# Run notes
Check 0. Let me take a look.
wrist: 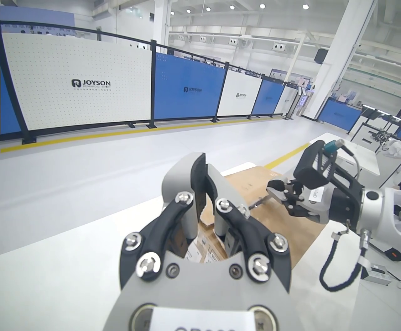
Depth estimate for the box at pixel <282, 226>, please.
Around 0.31 metres.
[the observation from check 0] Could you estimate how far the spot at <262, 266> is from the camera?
Somewhere near 0.06 metres.
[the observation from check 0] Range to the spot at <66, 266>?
I'd say 0.30 metres.
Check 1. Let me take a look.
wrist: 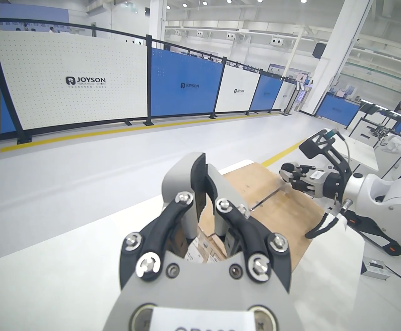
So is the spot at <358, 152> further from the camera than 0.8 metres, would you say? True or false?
true
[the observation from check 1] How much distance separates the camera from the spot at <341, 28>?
I'd say 3.81 metres.
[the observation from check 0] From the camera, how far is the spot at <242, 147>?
About 2.52 metres.
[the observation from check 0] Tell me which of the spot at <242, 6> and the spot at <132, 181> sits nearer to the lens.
The spot at <132, 181> sits closer.
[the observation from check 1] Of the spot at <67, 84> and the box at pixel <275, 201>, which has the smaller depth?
The box at pixel <275, 201> is closest.
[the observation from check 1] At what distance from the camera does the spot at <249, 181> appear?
0.39 metres from the camera.
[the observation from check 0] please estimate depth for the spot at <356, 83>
4.70 metres.
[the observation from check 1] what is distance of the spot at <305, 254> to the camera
The spot at <305, 254> sits about 0.43 metres away.
